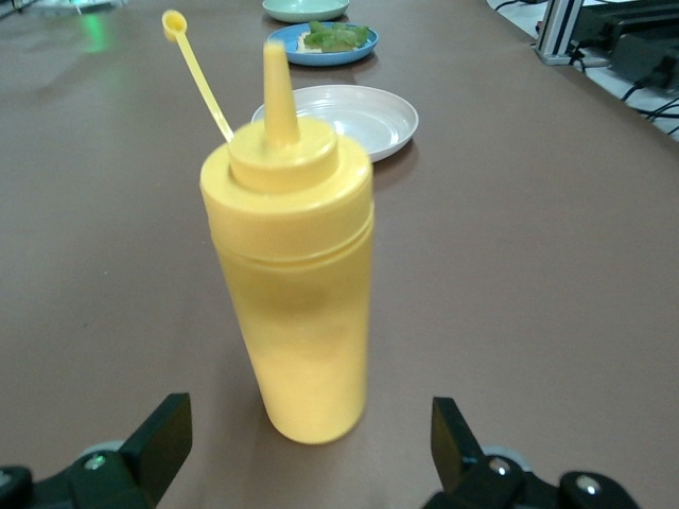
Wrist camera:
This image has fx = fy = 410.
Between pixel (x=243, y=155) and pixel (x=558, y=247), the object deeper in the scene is pixel (x=558, y=247).
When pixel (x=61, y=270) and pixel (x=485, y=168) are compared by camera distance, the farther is pixel (x=485, y=168).
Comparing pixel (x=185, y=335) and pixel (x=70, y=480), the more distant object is pixel (x=185, y=335).
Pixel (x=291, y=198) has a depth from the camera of 126mm.
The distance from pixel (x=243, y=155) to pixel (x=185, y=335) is 201mm.
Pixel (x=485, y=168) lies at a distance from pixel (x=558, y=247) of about 135mm.
